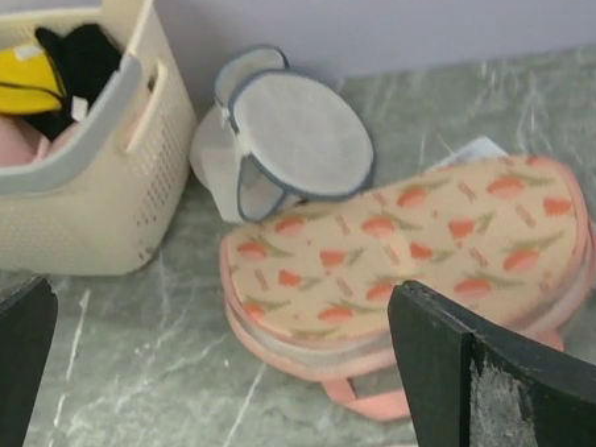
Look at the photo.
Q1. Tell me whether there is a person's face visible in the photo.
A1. No, no face is visible.

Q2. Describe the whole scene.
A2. A cream perforated basket holding yellow, black and pink items sits at the left on a grey-green marbled surface. Beside it are a white round-topped item with grey trim and a cream zip-style pouch or case with an orange and green pattern and a pink strap. Dark gripper fingers show at the lower left and lower right edges.

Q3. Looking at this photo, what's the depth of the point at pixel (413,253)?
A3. The camera sees the point at pixel (413,253) at a depth of 529 mm.

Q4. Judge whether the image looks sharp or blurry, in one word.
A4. Blurry

